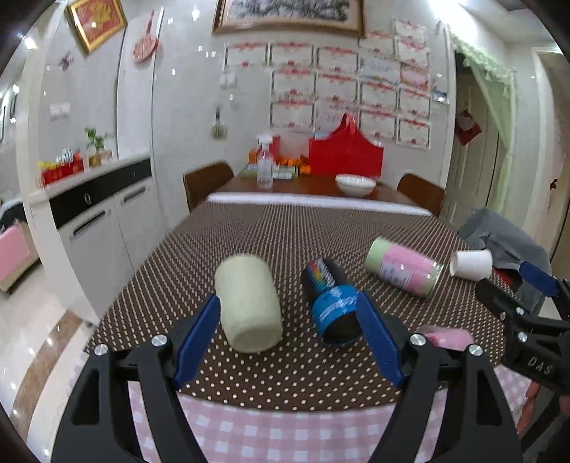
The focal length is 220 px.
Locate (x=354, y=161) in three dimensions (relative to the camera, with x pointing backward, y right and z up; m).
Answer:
(-1.136, 0.380, 0.386)

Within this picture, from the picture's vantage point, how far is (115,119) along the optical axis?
114.6 centimetres

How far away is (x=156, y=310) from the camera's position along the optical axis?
28.0cm

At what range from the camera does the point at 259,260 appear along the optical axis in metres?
0.290

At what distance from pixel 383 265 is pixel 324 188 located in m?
0.624

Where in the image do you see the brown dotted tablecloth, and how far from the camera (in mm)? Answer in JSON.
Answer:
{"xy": [285, 235], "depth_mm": 523}

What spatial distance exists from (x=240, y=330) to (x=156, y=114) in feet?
5.263

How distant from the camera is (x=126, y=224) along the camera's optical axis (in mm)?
1108

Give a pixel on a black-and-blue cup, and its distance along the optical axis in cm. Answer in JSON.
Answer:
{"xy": [332, 303], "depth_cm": 23.9}

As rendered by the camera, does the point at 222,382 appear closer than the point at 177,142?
Yes

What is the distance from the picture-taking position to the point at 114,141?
1207 millimetres

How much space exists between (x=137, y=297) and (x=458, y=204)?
275.6 cm

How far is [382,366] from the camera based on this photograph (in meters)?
0.072

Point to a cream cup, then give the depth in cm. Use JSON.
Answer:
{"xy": [248, 303], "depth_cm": 22.6}

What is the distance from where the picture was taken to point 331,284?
0.871 feet

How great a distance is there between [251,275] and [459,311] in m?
0.360

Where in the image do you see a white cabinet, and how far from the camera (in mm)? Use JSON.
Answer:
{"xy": [103, 220], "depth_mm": 892}

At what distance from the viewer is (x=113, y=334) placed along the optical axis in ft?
0.718

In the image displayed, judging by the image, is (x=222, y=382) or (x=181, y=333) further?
(x=222, y=382)

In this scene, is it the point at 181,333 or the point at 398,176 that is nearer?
the point at 181,333

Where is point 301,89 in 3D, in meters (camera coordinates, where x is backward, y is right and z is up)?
(-1.152, 0.101, 0.873)
